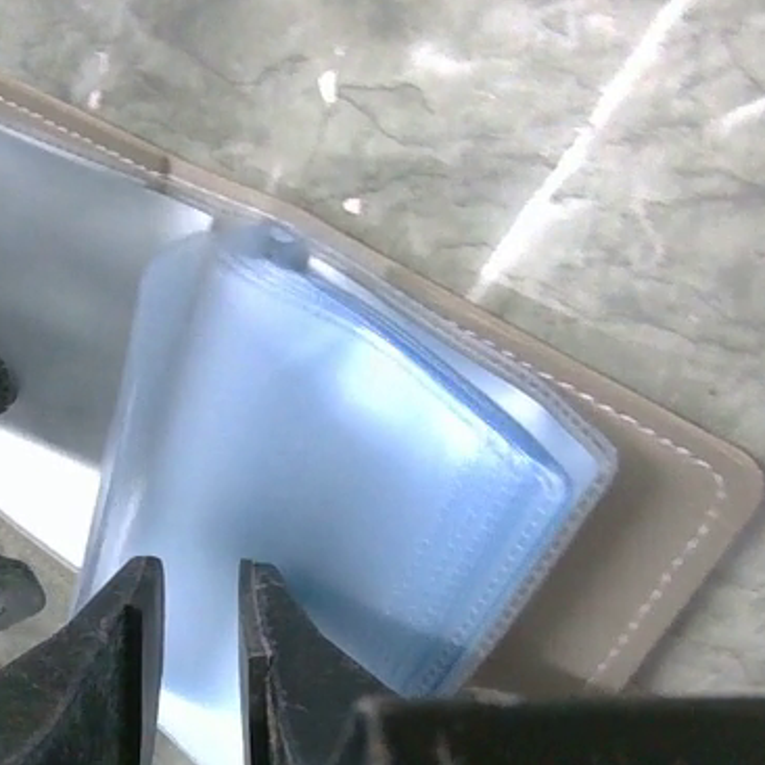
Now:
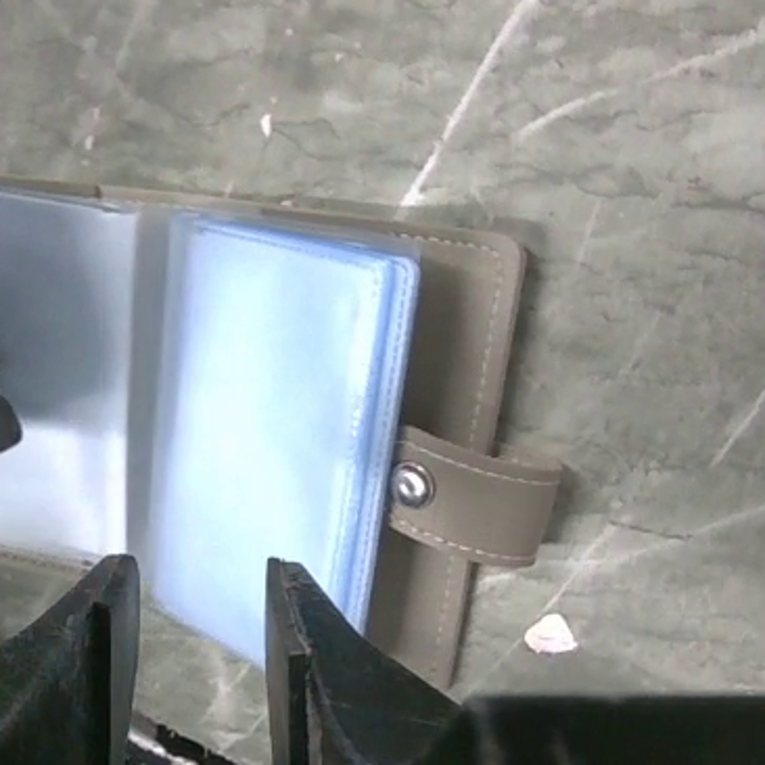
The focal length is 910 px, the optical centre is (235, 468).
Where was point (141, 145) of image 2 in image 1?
[160, 107]
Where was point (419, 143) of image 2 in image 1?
[554, 127]
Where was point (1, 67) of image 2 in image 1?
out of view
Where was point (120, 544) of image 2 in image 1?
hidden
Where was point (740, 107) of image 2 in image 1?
out of view
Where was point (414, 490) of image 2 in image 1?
moved
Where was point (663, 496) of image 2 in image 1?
out of view
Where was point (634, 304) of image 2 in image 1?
out of view
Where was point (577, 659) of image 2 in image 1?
out of view
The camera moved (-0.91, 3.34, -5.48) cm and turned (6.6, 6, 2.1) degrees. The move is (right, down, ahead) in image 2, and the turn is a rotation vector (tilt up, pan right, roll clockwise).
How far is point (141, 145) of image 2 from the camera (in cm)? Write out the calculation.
In image 1: (160, 107)
Lens distortion: small
Corrected for the turn = (160, 107) rotated by (-6.6, -6, -2.1) degrees = (56, 224)
Parallax in x = 56 - 141 = -85 px
Pixels from centre = 56 - 235 = -179 px
Depth = (focal length * move right - pixels from centre * move ahead) / parallax = (910 * (-0.91) - (-179) * (-5.48)) / (-85) = (-828.1 - 980.92) / (-85) = -1809.02 / (-85) = 21.3 cm
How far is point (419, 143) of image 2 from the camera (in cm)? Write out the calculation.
In image 1: (554, 127)
Lens distortion: small
Corrected for the turn = (554, 127) rotated by (-6.6, -6, -2.1) degrees = (431, 241)
Parallax in y = 241 - 143 = 98 px
Pixels from centre = 241 - 468 = -227 px
Depth = (focal length * move down - pixels from centre * move ahead) / parallax = (910 * 3.34 - (-227) * (-5.48)) / 98 = (3039.4 - 1243.96) / 98 = 1795.44 / 98 = 18.3 cm
